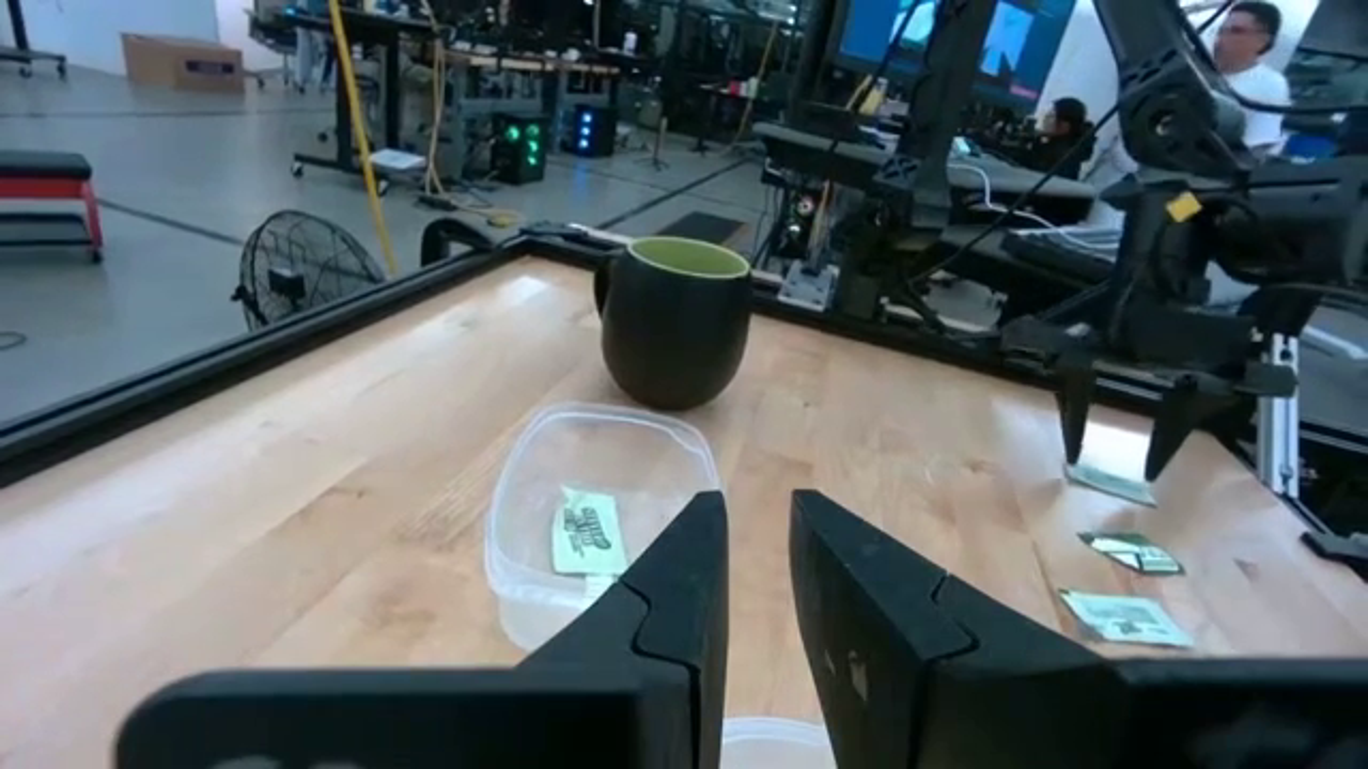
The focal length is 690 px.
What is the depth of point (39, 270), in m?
2.248
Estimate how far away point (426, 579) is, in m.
0.304
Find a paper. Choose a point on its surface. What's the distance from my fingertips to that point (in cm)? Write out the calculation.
Where the fingertips would meet: pixel (754, 512), depth ≈ 11.0 cm
Paper: pixel (586, 532), depth ≈ 35.1 cm
Ahead = object depth - fingertip depth = 35.1 - 11.0 = 24.1 cm
Right of the fingertips ≈ -6.2 cm
Down from the fingertips ≈ 5.3 cm
Distance = sqrt(ahead^2 + right^2 + down^2) = sqrt(24.1^2 + (-6.2)^2 + 5.3^2) = 25.4 cm
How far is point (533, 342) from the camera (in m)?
0.556
